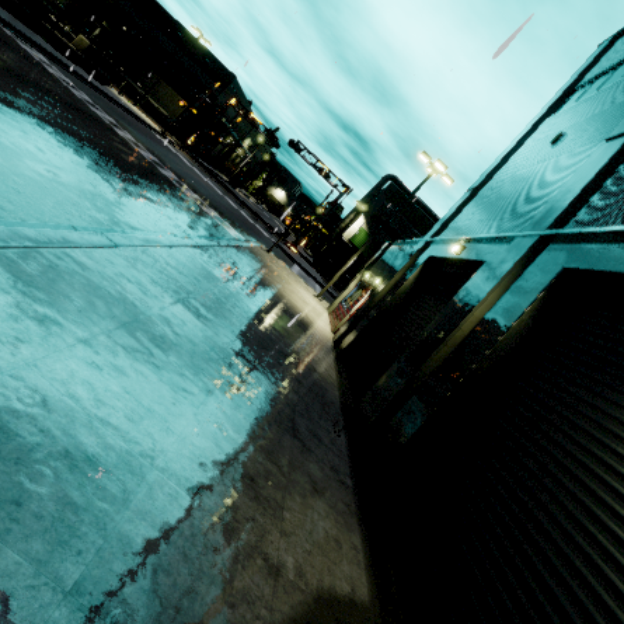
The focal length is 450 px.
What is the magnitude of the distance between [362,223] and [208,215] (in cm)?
3821

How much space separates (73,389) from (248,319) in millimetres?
6030

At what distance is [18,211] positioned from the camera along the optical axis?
6444mm

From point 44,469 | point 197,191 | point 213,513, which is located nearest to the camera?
point 44,469

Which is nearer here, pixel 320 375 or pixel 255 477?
pixel 255 477

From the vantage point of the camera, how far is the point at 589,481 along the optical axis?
402cm

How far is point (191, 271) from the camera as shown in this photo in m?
9.48

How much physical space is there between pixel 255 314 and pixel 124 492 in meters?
7.38

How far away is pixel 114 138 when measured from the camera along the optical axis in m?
18.9

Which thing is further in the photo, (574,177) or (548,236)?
(574,177)

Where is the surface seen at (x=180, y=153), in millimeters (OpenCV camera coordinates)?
(-12747, -15731, 44264)

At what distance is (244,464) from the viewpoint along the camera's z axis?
482 cm

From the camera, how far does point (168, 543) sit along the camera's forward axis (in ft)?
10.8

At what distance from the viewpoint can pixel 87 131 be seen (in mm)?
15543

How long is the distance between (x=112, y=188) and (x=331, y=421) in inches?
316

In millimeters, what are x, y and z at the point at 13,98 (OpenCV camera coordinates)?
(-7284, -5305, 11400)

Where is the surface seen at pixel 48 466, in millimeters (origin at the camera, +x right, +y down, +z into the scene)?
(-1600, 925, 3074)

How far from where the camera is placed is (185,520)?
357 cm

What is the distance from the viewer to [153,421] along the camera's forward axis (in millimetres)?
4270

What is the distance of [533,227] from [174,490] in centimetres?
716

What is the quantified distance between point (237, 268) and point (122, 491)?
35.6 feet

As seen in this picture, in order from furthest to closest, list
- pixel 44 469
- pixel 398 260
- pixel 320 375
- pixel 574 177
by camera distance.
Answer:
pixel 398 260 > pixel 320 375 > pixel 574 177 > pixel 44 469

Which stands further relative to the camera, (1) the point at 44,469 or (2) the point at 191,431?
(2) the point at 191,431
